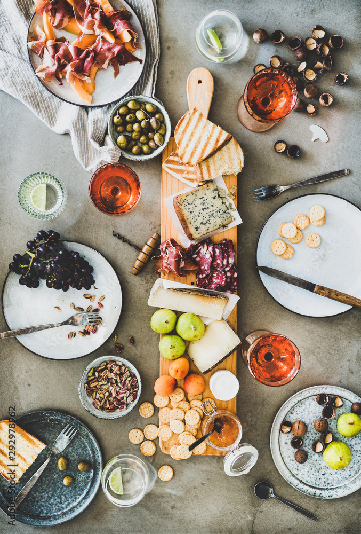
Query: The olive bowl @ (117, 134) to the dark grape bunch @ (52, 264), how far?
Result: 27.3 cm
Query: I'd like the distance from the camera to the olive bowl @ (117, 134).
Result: 76.0 cm
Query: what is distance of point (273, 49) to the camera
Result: 79.4 cm
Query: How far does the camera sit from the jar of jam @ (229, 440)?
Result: 74.6 cm
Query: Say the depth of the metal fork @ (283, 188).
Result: 79.0 cm
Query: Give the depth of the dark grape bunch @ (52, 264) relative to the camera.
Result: 73.2 cm
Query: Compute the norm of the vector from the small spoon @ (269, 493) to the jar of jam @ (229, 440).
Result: 16.9 cm
